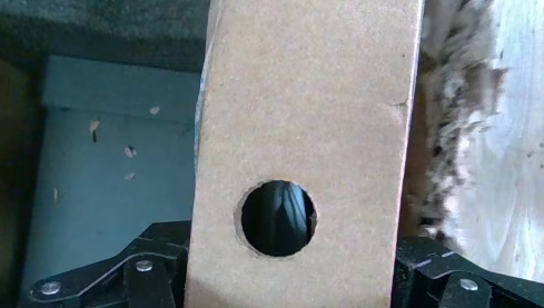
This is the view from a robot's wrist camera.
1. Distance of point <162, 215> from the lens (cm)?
~35.6cm
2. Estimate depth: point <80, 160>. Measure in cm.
~35.5cm
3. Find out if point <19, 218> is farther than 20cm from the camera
Yes
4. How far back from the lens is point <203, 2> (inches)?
~11.9in
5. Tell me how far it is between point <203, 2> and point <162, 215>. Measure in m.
~0.153m
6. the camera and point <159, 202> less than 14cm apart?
No
